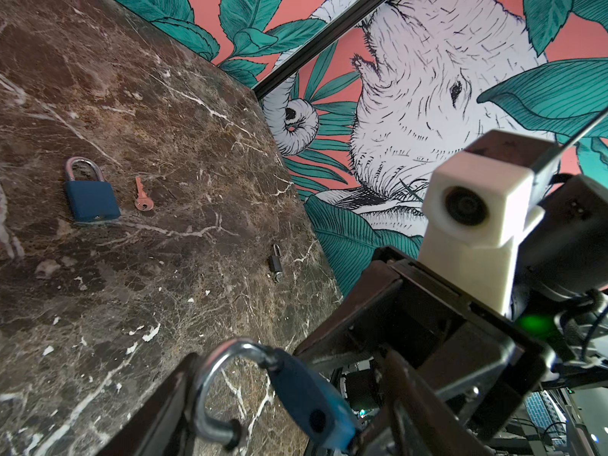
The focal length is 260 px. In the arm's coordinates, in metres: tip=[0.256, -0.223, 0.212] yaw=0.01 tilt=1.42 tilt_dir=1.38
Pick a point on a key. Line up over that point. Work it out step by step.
Key: at (143, 203)
Going straight down, the gripper lands at: (266, 376)
Gap right in the picture ≈ -0.033 m
Gap up in the picture ≈ 0.202 m
Picture right, in the arm's axes = (cos(yaw), sin(yaw)) = (cos(0.01), sin(0.01)) = (1.000, 0.010)
Picture up, in the arm's axes = (-sin(yaw), cos(yaw)) = (-0.010, 1.000)
Move = gap right * picture right + gap up * picture up = -0.033 * (1.000, 0.010) + 0.202 * (-0.010, 1.000) = (-0.035, 0.202) m
Target = tip + move = (0.256, -0.223) + (-0.035, 0.202) = (0.221, -0.021) m
Length of the move = sqrt((-0.035)^2 + 0.202^2) = 0.205 m
Lined up before moving (within 0.02 m)? 0.205 >= 0.02, so no
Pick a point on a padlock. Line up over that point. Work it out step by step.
Padlock: at (92, 200)
Going straight down, the gripper lands at: (266, 376)
Gap right in the picture ≈ -0.071 m
Gap up in the picture ≈ 0.162 m
Picture right, in the arm's axes = (cos(yaw), sin(yaw)) = (cos(0.01), sin(0.01)) = (1.000, 0.010)
Picture up, in the arm's axes = (-sin(yaw), cos(yaw)) = (-0.010, 1.000)
Move = gap right * picture right + gap up * picture up = -0.071 * (1.000, 0.010) + 0.162 * (-0.010, 1.000) = (-0.073, 0.161) m
Target = tip + move = (0.256, -0.223) + (-0.073, 0.161) = (0.183, -0.062) m
Length of the move = sqrt((-0.073)^2 + 0.161^2) = 0.177 m
Lined up before moving (within 0.02 m)? 0.177 >= 0.02, so no
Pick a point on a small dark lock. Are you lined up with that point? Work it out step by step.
Small dark lock: at (274, 260)
Going straight down, the gripper lands at: (266, 376)
Gap right in the picture ≈ 0.206 m
Gap up in the picture ≈ 0.286 m
Picture right, in the arm's axes = (cos(yaw), sin(yaw)) = (cos(0.01), sin(0.01)) = (1.000, 0.010)
Picture up, in the arm's axes = (-sin(yaw), cos(yaw)) = (-0.010, 1.000)
Move = gap right * picture right + gap up * picture up = 0.206 * (1.000, 0.010) + 0.286 * (-0.010, 1.000) = (0.203, 0.288) m
Target = tip + move = (0.256, -0.223) + (0.203, 0.288) = (0.459, 0.065) m
Length of the move = sqrt(0.203^2 + 0.288^2) = 0.352 m
Lined up (within 0.02 m)? 0.352 >= 0.02, so no
